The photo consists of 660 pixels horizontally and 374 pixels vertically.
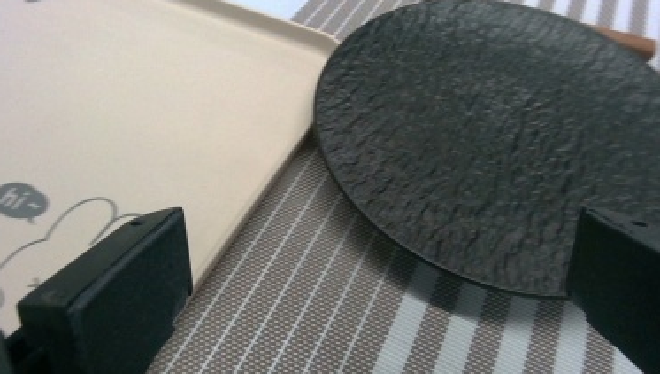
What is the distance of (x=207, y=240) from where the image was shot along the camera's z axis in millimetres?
192

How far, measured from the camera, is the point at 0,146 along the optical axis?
22.3 centimetres

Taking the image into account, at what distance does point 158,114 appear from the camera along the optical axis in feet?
0.782

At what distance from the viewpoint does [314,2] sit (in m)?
0.305

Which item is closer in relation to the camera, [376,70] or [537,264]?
[537,264]

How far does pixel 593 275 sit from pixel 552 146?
15.3 cm

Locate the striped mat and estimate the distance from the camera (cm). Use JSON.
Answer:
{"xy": [338, 337], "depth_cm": 16.6}

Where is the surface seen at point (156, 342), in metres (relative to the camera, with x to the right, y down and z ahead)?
(-0.034, 0.031, 0.076)

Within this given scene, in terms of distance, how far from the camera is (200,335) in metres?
0.167

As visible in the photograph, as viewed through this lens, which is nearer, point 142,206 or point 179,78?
point 142,206

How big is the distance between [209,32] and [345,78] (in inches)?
4.67

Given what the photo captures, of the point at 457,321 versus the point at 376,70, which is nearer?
the point at 457,321

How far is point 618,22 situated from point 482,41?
13.0cm

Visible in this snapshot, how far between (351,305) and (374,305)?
0.010 metres

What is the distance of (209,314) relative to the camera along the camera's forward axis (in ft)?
0.564

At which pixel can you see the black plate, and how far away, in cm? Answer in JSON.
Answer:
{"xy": [514, 135], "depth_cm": 21.7}

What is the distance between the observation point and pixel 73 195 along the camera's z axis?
20.6 centimetres

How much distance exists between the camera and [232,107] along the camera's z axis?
24.2 cm

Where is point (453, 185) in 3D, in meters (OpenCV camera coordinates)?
(0.063, -0.001, 0.195)
